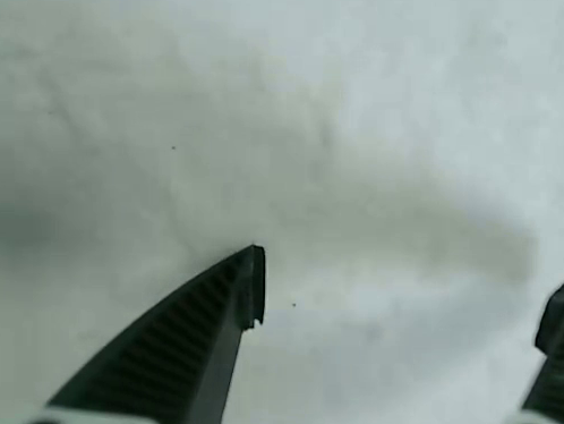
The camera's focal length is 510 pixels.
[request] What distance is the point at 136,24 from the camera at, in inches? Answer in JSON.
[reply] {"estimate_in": 4}
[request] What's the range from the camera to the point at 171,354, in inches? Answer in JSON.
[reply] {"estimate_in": 4}
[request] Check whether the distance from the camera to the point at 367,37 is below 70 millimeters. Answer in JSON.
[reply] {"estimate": false}
